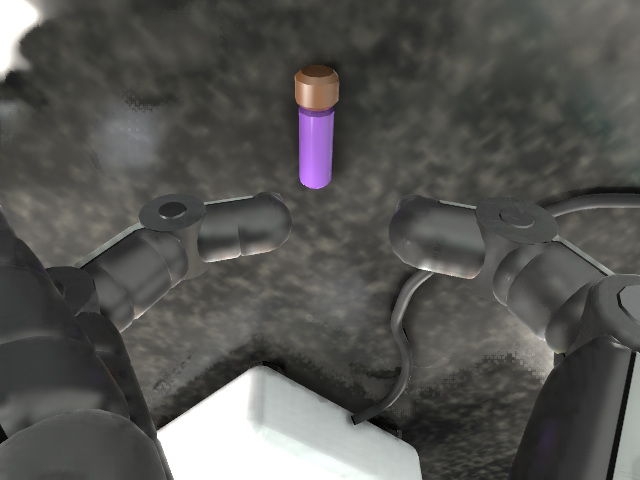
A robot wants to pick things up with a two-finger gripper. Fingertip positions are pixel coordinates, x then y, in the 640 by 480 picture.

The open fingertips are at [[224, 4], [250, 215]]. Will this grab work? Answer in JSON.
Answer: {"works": false, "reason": "misses"}

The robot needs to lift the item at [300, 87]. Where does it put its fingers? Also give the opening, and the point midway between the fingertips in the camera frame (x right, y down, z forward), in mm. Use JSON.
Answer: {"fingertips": [[270, 126], [361, 126]], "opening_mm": 35, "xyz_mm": [-2, -44, 171]}

